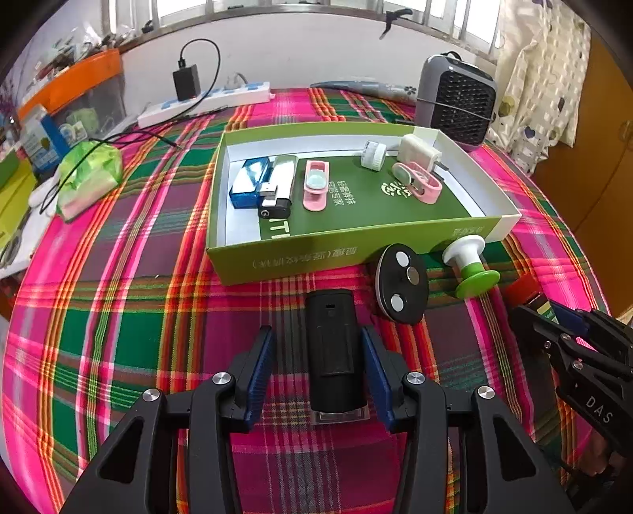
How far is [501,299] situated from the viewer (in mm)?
144

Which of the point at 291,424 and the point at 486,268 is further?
the point at 486,268

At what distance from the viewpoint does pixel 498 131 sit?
1.441 feet

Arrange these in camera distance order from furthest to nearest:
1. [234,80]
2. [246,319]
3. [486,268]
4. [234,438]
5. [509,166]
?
[234,80]
[509,166]
[486,268]
[246,319]
[234,438]

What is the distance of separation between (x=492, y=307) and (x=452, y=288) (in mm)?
38

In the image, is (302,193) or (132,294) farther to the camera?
(302,193)

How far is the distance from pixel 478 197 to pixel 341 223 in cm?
15.3

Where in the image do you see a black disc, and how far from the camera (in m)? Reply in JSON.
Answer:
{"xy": [402, 283], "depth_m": 0.127}

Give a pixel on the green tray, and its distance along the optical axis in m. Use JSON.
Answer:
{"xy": [301, 253], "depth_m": 0.130}

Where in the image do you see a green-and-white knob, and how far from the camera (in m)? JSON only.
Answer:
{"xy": [471, 267], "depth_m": 0.131}

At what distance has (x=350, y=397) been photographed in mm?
98

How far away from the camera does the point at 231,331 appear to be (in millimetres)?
126

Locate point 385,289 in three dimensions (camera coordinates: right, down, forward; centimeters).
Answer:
(3.7, 1.1, 12.3)

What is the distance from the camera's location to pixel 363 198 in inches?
7.50

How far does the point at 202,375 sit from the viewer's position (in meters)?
0.11

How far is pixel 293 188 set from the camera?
0.18 metres

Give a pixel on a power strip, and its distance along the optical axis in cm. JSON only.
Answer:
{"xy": [206, 105], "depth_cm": 31.9}

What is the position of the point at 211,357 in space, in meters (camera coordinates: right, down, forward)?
(-0.056, 0.048, 0.117)

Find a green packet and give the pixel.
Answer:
(89, 178)

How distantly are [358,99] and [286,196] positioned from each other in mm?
360

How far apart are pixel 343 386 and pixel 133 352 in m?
0.12

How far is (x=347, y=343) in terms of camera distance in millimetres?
110
